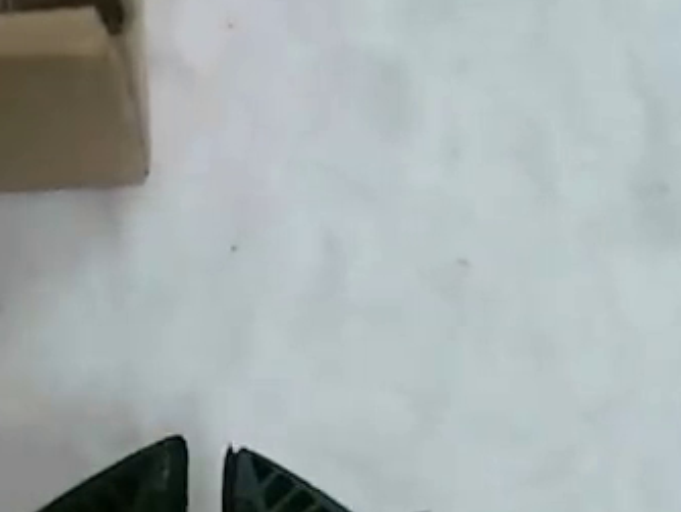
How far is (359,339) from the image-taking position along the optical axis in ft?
0.585

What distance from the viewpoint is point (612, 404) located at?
0.182m

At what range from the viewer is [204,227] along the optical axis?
7.04 inches

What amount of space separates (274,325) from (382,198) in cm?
3.3

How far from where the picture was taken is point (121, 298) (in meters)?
0.173

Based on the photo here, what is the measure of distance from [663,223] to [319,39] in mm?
78

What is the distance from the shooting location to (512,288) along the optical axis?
18.5 cm

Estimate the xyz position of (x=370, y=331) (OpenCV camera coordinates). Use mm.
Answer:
(6, 15, 179)

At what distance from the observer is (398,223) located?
0.185 meters

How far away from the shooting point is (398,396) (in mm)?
177

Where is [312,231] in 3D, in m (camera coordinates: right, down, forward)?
(-0.005, -0.005, 0.182)

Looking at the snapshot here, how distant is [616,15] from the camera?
0.200 metres

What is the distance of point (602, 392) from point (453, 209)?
46 millimetres

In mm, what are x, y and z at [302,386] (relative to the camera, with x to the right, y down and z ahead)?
(-7, 25, 174)

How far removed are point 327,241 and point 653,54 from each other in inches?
3.06

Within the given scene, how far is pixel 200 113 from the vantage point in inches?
7.25

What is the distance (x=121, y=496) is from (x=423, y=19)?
12.0cm

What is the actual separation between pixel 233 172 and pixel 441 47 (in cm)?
5.0
